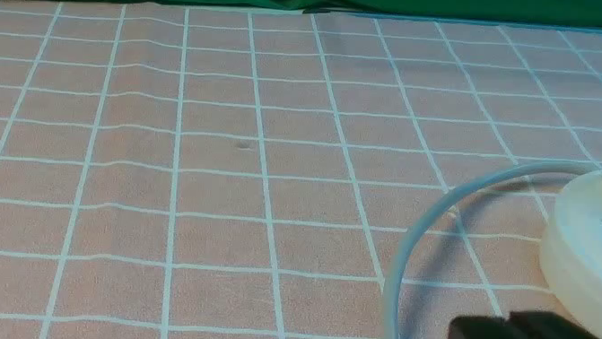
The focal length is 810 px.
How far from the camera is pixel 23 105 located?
1.579 ft

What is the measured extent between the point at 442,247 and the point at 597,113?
0.673ft

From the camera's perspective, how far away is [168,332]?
0.34m

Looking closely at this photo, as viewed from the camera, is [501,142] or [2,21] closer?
[501,142]

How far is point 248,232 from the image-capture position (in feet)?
1.32

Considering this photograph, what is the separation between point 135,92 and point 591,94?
1.015ft

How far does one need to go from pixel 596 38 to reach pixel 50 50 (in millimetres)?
422

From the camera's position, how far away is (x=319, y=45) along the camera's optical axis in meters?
0.61

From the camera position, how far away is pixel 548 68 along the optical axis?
611mm

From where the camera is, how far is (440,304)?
374 millimetres

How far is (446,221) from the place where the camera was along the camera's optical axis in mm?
431

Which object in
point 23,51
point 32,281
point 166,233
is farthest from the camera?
point 23,51

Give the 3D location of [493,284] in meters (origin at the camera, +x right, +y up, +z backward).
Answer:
(0.088, -0.054, -0.391)

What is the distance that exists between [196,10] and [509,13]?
0.25 metres

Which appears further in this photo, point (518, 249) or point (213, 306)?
point (518, 249)

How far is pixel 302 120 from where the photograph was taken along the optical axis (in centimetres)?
50.4

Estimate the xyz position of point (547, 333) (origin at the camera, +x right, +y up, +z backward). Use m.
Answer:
(0.032, -0.022, -0.112)

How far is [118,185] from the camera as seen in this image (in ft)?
1.38

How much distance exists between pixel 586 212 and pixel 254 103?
0.21 meters

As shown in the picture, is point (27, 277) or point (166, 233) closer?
point (27, 277)

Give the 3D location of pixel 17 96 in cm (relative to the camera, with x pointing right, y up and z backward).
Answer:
(-17.6, 4.6, -48.9)

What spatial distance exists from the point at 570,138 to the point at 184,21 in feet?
0.94

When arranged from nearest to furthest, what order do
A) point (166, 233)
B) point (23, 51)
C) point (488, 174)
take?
point (166, 233) < point (488, 174) < point (23, 51)
